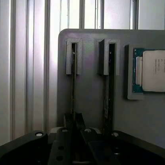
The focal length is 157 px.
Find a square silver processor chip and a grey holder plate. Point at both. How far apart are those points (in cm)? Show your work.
Square silver processor chip: pixel (161, 71), depth ≈ 15.7 cm
Grey holder plate: pixel (90, 93), depth ≈ 17.4 cm
Gap across the image ≈ 7.4 cm
Depth gap = 17.4 − 15.7 = 1.7 cm
Straight-line distance = √(gap across the image² + depth gap²) = √(7.4² + 1.7²) = 7.6 cm
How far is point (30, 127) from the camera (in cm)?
18.4
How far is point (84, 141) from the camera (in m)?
0.094
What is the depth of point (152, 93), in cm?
17.2
